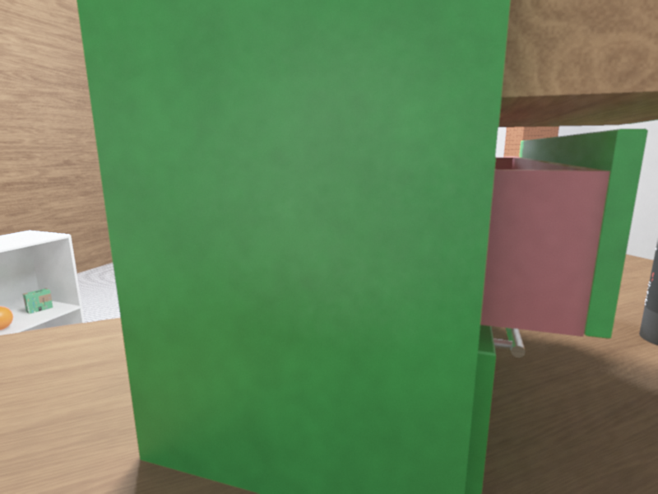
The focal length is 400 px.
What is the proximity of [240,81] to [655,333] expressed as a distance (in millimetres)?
561

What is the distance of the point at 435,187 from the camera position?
7.81 inches

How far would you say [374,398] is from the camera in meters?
0.24

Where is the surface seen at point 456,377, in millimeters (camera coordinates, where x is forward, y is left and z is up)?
(218, -69, -71)

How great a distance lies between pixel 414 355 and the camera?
0.730ft

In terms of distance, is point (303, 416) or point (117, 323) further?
point (117, 323)

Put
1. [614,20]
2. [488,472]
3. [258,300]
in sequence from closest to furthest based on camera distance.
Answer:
1. [614,20]
2. [258,300]
3. [488,472]

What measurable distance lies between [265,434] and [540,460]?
0.21m

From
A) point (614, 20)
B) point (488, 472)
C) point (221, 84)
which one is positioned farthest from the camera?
point (488, 472)

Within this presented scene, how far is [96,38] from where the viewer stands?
0.24 metres

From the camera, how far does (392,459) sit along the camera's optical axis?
242 mm

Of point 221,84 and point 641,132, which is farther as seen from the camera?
point 221,84

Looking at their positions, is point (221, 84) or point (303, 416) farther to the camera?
point (303, 416)

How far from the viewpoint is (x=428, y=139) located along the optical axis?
19.4 centimetres

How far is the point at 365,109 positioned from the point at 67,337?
0.51 metres

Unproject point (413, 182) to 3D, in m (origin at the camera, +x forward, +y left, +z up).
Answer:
(0.201, -0.042, 0.032)

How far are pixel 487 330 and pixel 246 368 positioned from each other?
0.519 feet

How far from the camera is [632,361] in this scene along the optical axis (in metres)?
0.45

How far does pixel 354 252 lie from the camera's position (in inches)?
8.64

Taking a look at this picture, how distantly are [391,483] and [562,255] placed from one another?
168 mm

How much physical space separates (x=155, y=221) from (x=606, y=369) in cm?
47.8

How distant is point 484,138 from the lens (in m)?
0.19

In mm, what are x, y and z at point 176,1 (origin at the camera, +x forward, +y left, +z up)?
(218, 83, 134)
